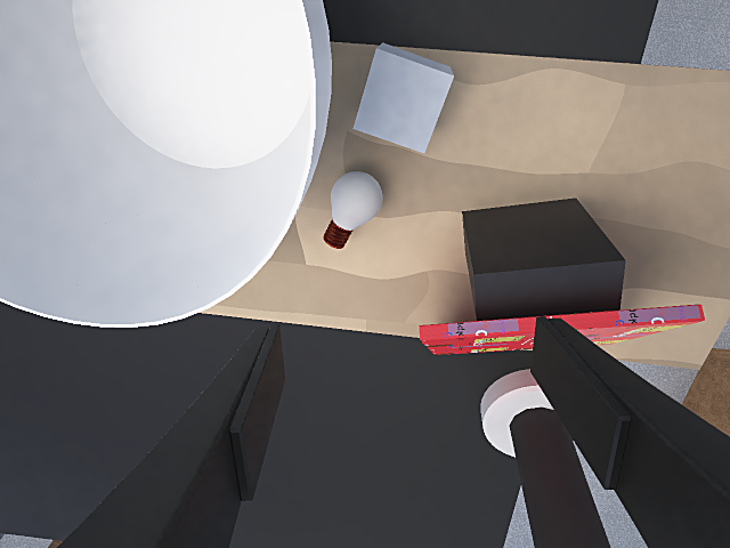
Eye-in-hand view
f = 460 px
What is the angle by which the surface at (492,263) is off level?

90°.

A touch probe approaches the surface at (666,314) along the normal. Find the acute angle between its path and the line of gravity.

44°.

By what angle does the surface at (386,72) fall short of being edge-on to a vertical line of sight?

90°.

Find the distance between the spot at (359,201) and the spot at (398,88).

7 centimetres.

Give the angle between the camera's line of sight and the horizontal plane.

59°.

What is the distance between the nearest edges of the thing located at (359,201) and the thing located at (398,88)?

3 centimetres.

